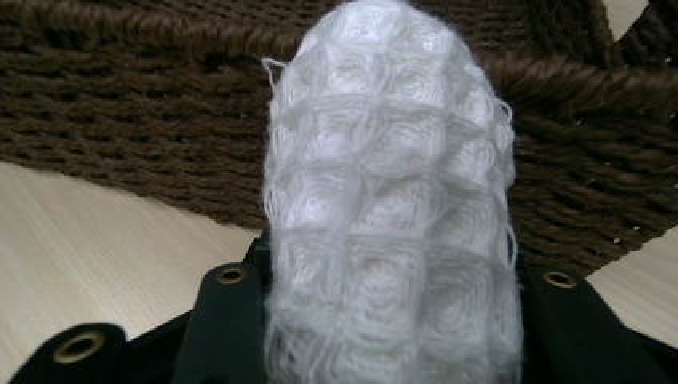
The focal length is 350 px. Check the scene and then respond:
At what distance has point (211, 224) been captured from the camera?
0.657 ft

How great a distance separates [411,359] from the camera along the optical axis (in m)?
0.056

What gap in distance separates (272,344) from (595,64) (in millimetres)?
192

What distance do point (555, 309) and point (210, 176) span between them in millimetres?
143

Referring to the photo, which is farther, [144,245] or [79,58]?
[144,245]

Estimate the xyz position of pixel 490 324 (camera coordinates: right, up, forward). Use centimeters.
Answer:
(2.7, -2.3, 6.1)

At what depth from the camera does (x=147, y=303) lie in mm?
178

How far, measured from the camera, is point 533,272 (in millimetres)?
74

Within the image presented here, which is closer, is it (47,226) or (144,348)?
(144,348)

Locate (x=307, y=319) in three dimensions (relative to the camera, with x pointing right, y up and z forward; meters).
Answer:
(-0.005, -0.022, 0.061)

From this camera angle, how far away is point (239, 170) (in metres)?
0.150

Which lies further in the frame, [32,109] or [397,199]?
[32,109]

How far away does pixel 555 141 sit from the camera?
0.330 ft

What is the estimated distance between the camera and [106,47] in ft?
0.352

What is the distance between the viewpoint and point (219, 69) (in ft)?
0.348

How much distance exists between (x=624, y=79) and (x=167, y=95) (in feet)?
0.439

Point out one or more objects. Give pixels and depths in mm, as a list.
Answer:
- cloth [392, 200]: 63 mm
- basket wall [120, 120]: 143 mm
